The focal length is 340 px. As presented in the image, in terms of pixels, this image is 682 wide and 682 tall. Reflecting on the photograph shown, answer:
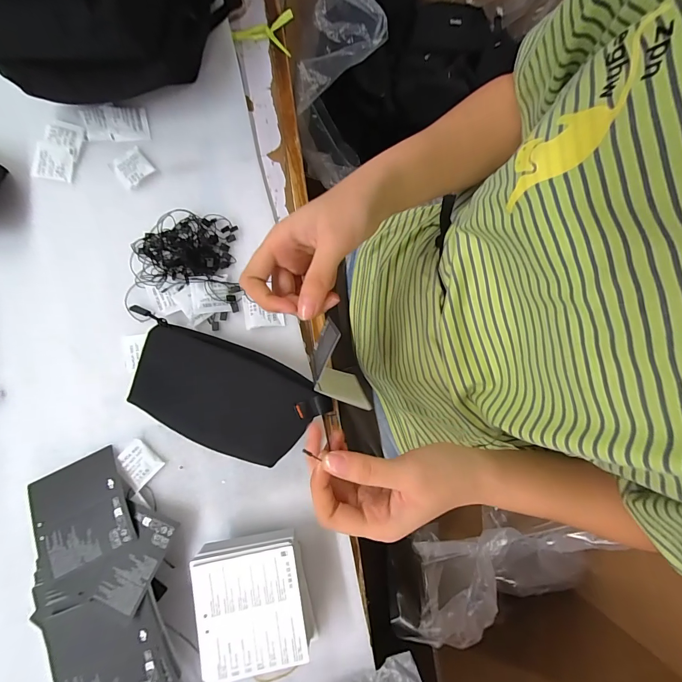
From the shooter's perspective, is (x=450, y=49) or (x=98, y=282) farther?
(x=450, y=49)

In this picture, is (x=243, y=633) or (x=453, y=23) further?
(x=453, y=23)

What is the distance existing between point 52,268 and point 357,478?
0.40 m

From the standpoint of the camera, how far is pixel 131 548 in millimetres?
332

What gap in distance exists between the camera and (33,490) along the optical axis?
1.155 ft

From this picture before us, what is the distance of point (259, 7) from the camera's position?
0.42 meters

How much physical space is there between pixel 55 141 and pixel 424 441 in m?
0.55

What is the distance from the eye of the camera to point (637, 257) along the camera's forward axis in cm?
18.1

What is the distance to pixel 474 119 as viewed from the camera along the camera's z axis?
0.989 ft

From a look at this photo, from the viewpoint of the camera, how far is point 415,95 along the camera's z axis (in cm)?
78.4

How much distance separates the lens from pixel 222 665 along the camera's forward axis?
0.30 metres

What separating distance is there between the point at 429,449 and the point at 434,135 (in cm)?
26.5

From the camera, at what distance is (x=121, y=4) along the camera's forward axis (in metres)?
0.29

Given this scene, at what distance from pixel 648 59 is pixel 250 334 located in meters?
0.36

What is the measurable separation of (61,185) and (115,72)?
137 mm

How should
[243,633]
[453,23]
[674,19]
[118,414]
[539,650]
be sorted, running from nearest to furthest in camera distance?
[674,19]
[243,633]
[118,414]
[453,23]
[539,650]

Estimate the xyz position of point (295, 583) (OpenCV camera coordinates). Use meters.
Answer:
(-0.042, 0.223, 0.314)

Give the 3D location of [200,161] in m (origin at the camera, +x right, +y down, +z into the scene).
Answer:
(-0.164, -0.209, 0.398)

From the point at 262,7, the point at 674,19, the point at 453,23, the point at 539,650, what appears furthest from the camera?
the point at 539,650

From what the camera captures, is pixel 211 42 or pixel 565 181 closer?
pixel 565 181

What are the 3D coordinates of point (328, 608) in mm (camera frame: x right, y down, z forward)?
(-14, 288, 368)

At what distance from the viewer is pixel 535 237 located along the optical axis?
22.6 centimetres

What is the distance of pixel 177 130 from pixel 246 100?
0.296 feet
